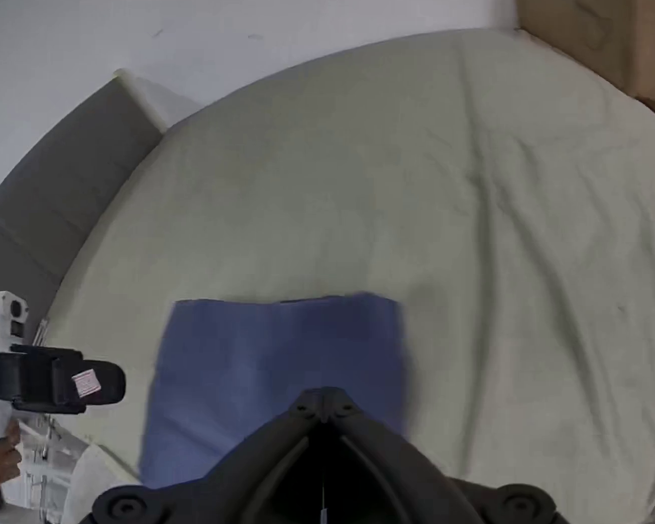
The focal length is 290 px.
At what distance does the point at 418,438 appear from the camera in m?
0.166

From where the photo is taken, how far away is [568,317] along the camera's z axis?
0.171m

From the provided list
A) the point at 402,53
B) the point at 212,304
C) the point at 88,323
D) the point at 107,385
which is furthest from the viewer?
the point at 402,53

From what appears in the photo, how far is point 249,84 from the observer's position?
3.134 feet

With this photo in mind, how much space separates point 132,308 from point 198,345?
19.0 cm

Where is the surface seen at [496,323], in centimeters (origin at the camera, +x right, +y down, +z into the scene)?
(13.1, 4.6, 19.4)

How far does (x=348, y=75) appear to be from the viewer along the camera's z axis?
62.3 cm

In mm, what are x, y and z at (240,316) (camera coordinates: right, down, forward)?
(-87, 54, 274)

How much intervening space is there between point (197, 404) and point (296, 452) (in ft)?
0.712

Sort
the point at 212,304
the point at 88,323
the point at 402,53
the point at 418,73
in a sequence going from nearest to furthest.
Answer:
1. the point at 212,304
2. the point at 88,323
3. the point at 418,73
4. the point at 402,53

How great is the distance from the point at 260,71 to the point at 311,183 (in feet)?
2.774

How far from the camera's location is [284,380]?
8.59 inches

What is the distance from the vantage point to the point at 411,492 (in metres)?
0.046

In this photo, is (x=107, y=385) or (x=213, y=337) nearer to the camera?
(x=107, y=385)

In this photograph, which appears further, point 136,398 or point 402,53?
point 402,53

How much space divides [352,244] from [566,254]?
211mm

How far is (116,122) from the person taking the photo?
0.815 m

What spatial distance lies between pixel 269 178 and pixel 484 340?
36.8 centimetres

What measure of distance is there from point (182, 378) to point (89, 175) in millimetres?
898

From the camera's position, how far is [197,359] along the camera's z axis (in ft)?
0.866

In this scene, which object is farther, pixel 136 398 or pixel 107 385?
pixel 136 398

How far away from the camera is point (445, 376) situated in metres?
0.185

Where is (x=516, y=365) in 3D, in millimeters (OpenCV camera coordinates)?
(138, 74, 170)
